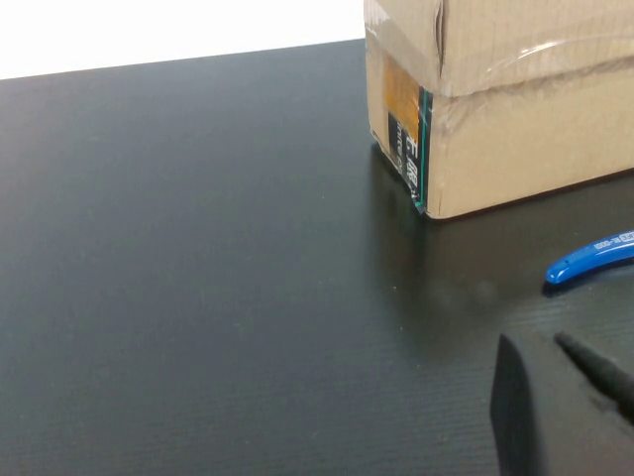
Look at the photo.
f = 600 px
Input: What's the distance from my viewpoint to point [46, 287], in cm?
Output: Approx. 32.5 centimeters
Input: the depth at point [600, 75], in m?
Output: Approx. 0.309 meters
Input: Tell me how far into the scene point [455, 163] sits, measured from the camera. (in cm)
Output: Approx. 31.6 centimeters
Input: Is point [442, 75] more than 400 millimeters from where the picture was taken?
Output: No
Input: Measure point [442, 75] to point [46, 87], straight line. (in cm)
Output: Approx. 37.5 centimeters
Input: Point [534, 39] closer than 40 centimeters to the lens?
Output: Yes
